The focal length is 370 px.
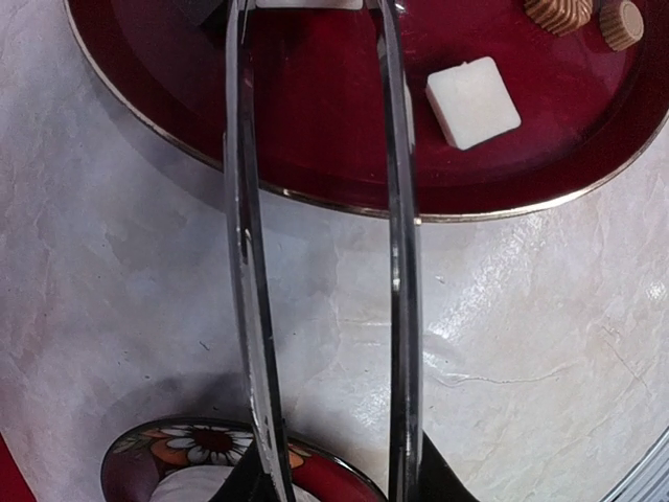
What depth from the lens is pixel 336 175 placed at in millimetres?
129

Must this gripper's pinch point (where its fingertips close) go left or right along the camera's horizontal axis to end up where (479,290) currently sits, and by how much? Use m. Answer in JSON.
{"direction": "right", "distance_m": 0.059}

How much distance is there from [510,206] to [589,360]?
11.1 cm

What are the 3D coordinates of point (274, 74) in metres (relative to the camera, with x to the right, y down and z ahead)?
(-0.022, -0.065, 0.124)

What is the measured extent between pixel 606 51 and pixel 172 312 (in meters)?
0.23

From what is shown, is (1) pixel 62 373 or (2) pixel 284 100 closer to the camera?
(2) pixel 284 100

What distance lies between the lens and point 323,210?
0.451ft

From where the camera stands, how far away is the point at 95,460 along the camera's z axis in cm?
16.1

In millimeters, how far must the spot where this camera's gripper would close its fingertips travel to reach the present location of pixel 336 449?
78

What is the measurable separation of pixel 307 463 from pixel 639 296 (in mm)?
189

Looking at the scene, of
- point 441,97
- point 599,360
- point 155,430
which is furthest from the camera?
point 599,360

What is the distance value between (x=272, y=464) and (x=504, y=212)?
0.10 meters

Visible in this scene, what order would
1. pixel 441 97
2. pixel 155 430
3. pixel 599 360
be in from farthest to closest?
pixel 599 360 > pixel 155 430 > pixel 441 97

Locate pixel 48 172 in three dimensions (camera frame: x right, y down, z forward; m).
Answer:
(-0.130, -0.036, 0.130)

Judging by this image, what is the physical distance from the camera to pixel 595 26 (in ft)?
0.39

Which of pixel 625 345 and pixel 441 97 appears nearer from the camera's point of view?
pixel 441 97

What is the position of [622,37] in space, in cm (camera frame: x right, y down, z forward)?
(13.0, -9.7, 11.1)

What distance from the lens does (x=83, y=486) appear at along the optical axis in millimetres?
166

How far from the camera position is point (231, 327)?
14.6 centimetres

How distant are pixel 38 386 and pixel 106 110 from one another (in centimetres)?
15.5

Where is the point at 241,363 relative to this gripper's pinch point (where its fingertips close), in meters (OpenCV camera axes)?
(-0.041, -0.003, 0.054)

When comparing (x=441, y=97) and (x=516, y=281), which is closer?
(x=441, y=97)

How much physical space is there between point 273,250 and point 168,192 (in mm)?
48

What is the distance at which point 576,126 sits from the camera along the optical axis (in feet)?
0.42

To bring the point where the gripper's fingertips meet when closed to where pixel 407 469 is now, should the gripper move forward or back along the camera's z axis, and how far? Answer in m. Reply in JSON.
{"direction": "back", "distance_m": 0.020}

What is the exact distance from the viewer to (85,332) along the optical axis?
0.476ft

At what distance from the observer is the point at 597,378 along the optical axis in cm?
15.9
